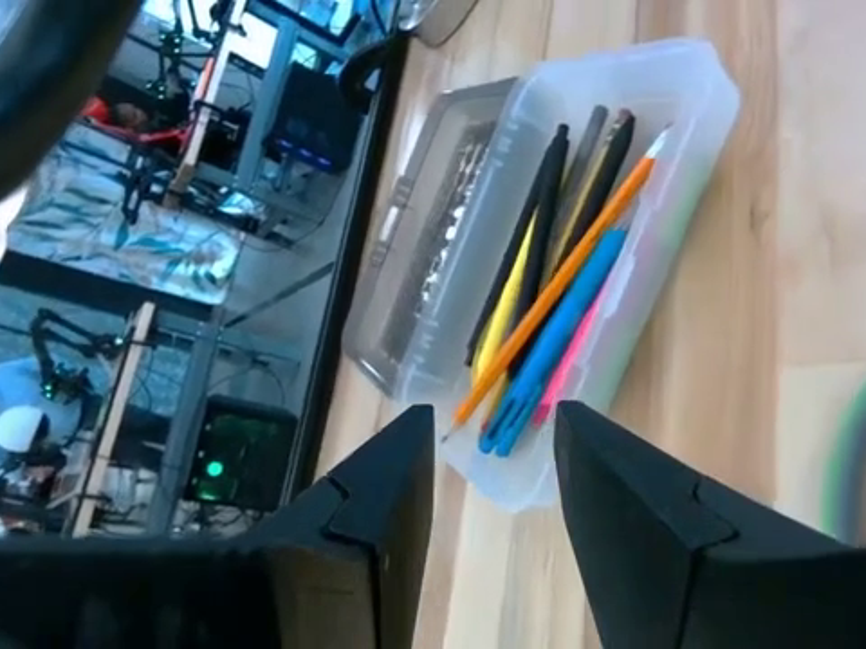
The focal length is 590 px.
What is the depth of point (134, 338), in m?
3.00
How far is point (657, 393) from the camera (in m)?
0.25
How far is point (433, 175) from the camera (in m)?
0.46
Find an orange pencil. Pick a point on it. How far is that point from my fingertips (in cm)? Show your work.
Where the fingertips would meet: at (498, 432), depth: about 11.0 cm
Orange pencil: at (617, 204), depth: about 27.8 cm
Forward = object depth - fingertip depth = 27.8 - 11.0 = 16.8 cm
Right of the fingertips: about 7.3 cm
Down from the fingertips: about -7.9 cm
Total distance = sqrt(forward^2 + right^2 + down^2) = sqrt(16.8^2 + 7.3^2 + (-7.9)^2) = 19.9 cm
